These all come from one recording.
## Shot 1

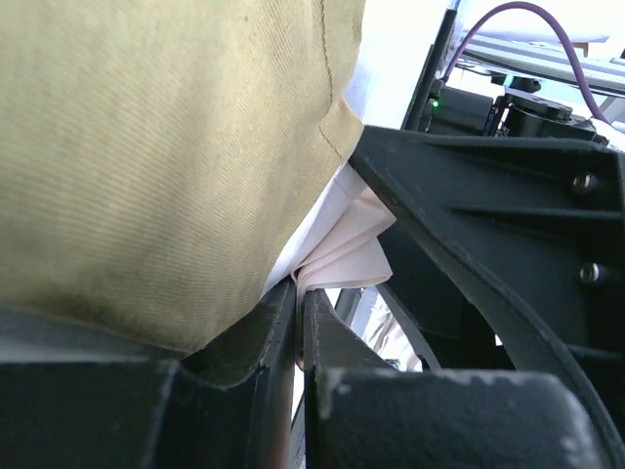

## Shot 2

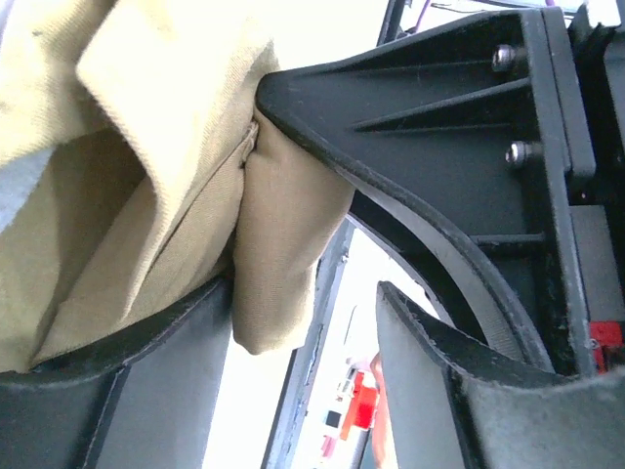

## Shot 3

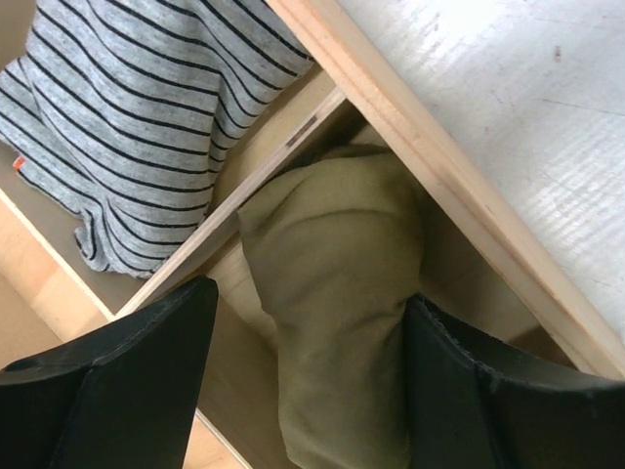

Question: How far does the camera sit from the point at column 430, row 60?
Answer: Estimated at 0.127 meters.

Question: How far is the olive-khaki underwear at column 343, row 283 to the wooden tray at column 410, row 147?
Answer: Straight line: 0.042 meters.

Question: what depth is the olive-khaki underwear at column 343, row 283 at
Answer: That's 0.113 meters.

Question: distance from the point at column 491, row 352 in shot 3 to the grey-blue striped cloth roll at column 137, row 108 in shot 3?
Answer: That's roughly 0.104 meters.

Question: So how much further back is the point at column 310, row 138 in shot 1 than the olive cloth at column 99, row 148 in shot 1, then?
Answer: About 0.053 meters further away.

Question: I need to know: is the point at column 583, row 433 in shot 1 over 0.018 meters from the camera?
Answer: yes

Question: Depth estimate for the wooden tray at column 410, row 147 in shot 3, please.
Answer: That's 0.090 meters.

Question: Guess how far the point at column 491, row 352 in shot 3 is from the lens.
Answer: The camera is 0.082 meters from the point at column 491, row 352 in shot 3.

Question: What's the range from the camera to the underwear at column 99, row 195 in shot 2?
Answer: Its depth is about 0.084 meters.

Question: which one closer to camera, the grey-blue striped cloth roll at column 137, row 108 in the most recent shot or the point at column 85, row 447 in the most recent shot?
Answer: Closer: the point at column 85, row 447 in the most recent shot

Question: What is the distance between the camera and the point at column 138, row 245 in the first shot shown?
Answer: Roughly 0.069 meters from the viewpoint.

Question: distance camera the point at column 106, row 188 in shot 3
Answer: Somewhere near 0.124 meters.

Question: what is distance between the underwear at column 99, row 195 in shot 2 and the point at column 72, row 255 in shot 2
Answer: About 0.013 meters, straight-line.

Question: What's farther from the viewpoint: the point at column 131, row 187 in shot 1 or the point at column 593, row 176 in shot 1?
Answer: The point at column 593, row 176 in shot 1 is further.

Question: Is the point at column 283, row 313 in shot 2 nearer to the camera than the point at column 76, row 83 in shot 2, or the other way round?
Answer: The point at column 76, row 83 in shot 2 is nearer.

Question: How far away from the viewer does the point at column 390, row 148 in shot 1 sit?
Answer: 0.131 meters, roughly.

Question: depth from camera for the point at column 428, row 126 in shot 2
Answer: Close to 0.116 meters.

